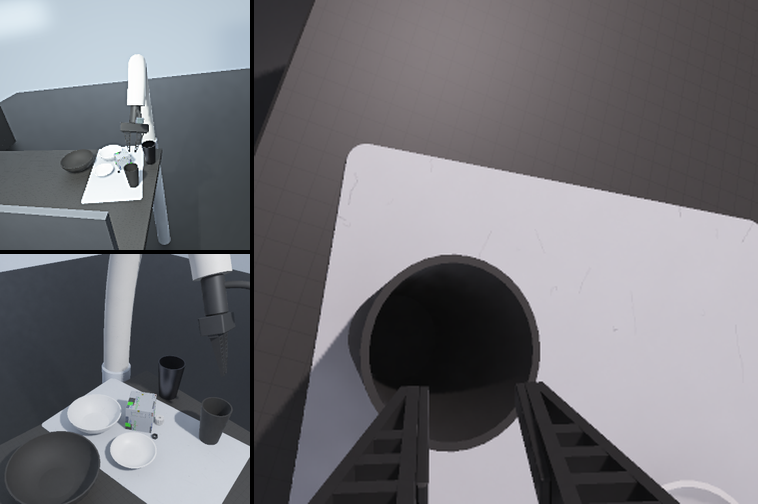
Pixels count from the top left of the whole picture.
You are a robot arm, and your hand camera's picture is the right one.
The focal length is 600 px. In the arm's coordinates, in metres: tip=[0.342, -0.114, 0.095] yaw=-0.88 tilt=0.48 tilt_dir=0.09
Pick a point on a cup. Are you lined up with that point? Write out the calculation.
Cup: at (449, 346)
Going straight down, the gripper lands at: (357, 349)
Error right in the picture ≈ 0.041 m
Error up in the picture ≈ 0.001 m
Picture right, in the arm's axes = (cos(yaw), sin(yaw)) = (cos(-0.88), sin(-0.88)) = (0.637, -0.771)
Picture up, in the arm's axes = (-sin(yaw), cos(yaw)) = (0.771, 0.637)
Move = error right · picture right + error up · picture up = 0.041 · (0.637, -0.771) + 0.001 · (0.771, 0.637) = (0.027, -0.031) m
Target = tip + move = (0.342, -0.114) + (0.027, -0.031) = (0.369, -0.145) m
Length of the move = √(0.027² + (-0.031)²) = 0.041 m
Lined up (within 0.02 m)? 0.041 ≥ 0.02, so no
